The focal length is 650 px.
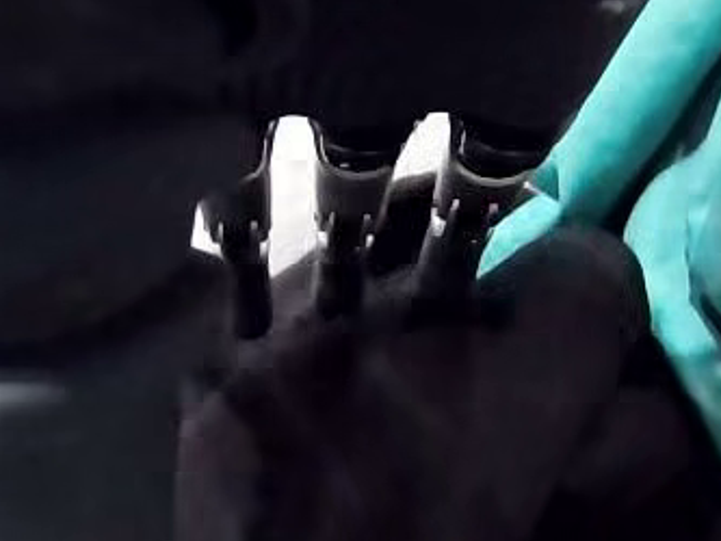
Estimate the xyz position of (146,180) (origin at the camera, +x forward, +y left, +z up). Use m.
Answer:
(0.052, 0.017, 0.007)

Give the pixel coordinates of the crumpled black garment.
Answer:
(410,498)

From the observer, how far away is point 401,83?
0.075m

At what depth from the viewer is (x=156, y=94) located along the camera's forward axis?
0.051m

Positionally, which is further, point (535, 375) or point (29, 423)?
point (535, 375)

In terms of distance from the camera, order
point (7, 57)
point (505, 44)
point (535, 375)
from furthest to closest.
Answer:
point (535, 375)
point (505, 44)
point (7, 57)

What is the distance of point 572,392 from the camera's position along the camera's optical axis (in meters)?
0.133

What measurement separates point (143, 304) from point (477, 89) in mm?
45

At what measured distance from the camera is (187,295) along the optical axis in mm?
59

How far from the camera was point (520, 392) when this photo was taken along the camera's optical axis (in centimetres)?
13.1

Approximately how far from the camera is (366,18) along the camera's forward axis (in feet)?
0.217

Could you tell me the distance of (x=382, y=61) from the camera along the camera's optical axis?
71mm

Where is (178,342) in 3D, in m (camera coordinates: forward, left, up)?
(0.057, 0.016, -0.006)

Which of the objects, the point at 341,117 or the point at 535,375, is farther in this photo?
the point at 535,375

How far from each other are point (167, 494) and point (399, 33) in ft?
0.165

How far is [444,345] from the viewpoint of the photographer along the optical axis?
13.6 cm

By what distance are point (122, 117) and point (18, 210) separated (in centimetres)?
1.0

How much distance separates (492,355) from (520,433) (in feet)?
0.056
